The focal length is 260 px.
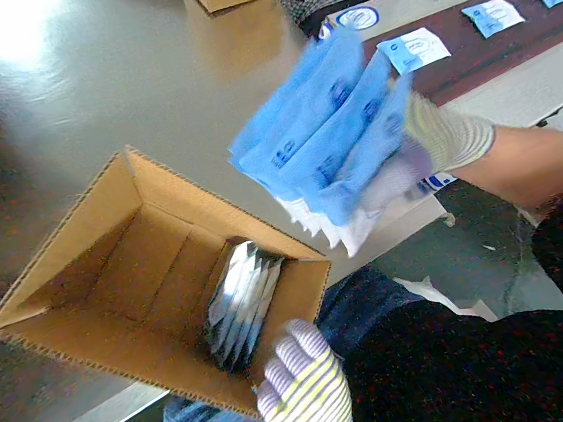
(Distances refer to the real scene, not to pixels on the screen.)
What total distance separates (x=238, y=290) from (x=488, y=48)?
2.681 feet

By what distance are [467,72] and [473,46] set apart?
0.066 m

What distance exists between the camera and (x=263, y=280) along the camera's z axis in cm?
34.9

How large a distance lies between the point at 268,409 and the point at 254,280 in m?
0.148

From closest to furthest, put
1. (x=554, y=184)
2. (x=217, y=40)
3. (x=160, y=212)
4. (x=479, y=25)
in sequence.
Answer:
(x=554, y=184), (x=160, y=212), (x=479, y=25), (x=217, y=40)

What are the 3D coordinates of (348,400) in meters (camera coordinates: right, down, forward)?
(0.060, 0.169, 0.234)

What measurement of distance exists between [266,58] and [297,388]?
2.979 feet

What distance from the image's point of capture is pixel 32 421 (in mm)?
474

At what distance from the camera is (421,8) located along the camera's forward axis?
1.160m

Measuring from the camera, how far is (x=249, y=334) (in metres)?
0.329

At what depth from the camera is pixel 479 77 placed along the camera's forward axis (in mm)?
705

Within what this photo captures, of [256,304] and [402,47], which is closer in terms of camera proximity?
[256,304]

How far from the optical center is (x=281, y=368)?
0.230 meters

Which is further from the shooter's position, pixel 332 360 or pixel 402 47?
pixel 402 47

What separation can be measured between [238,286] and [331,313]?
0.215m

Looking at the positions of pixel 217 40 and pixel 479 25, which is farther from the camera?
pixel 217 40

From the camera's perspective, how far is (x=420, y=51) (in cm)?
54.8

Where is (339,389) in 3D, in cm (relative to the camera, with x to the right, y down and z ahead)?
(5.0, 15.4, 22.6)

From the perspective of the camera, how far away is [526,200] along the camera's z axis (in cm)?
32.3

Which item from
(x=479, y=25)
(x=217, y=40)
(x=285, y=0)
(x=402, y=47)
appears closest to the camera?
(x=402, y=47)

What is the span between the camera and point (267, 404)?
0.720ft

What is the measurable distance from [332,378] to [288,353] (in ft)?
0.138

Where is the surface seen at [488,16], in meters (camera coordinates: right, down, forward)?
(0.520, -0.488, 0.657)
